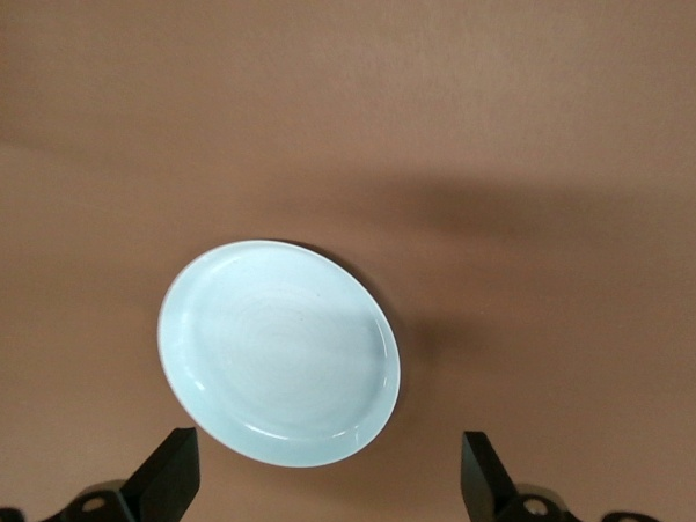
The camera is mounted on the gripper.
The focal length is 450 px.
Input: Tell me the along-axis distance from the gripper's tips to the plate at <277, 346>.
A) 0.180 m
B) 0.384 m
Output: A
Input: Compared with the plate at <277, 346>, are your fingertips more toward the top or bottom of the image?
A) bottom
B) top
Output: A
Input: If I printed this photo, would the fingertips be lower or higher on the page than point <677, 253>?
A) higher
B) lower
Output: B
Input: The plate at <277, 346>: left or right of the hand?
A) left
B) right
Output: A
